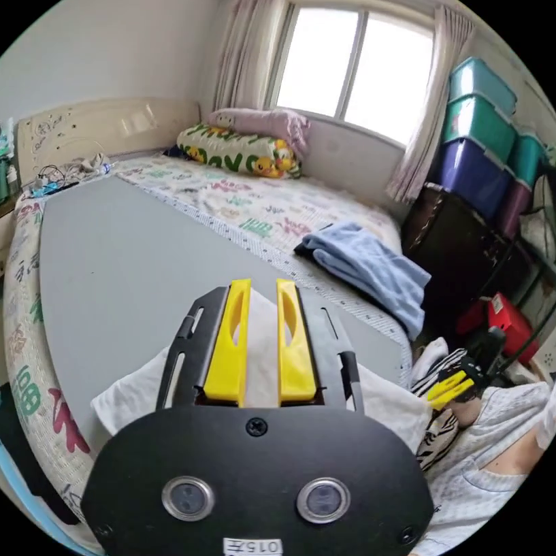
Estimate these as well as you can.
- Can you measure the point at (103, 259) to the point at (226, 280)? Answer in metres. Number only.
= 0.379
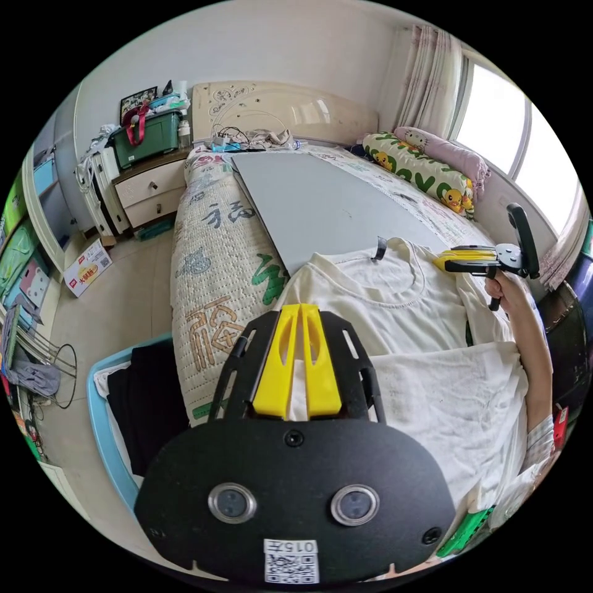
- Can you measure the point at (429, 255) to the point at (313, 262)? Answer in metres. Number only.
= 0.322
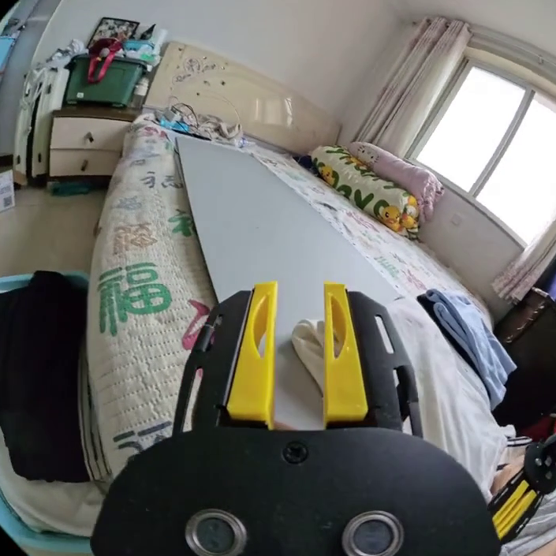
- Can you measure the point at (419, 240) to the point at (404, 138)? Answer in metres. Number only.
= 1.247
